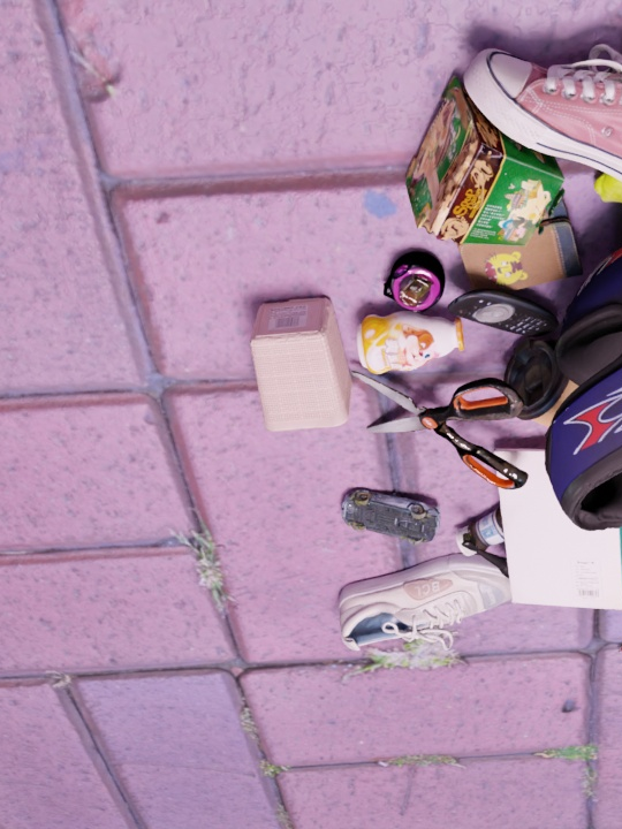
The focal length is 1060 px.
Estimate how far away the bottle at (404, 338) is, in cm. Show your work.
Opposite edges: (358, 346), (463, 334)
True size ≈ 11.0 cm
Apparent size = √((463 - 358)² + (346 - 334)²) = 106 px
Depth = focal length · true size / apparent size = 1060 · 11.0 / 106 = 110.0 cm
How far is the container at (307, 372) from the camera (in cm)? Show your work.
Opposite edges: (302, 297), (302, 429)
True size ≈ 13.8 cm
Apparent size = 429 - 297 = 132 px
Depth = focal length · true size / apparent size = 1060 · 13.8 / 132 = 110.8 cm
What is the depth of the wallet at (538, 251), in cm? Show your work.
Opposite edges: (463, 267), (575, 235)
True size ≈ 11.5 cm
Apparent size = √((575 - 463)² + (267 - 235)²) = 116 px
Depth = focal length · true size / apparent size = 1060 · 11.5 / 116 = 105.1 cm
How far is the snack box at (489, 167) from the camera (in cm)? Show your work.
Opposite edges: (424, 132), (536, 228)
True size ≈ 13.5 cm
Apparent size = √((536 - 424)² + (228 - 132)²) = 148 px
Depth = focal length · true size / apparent size = 1060 · 13.5 / 148 = 96.7 cm
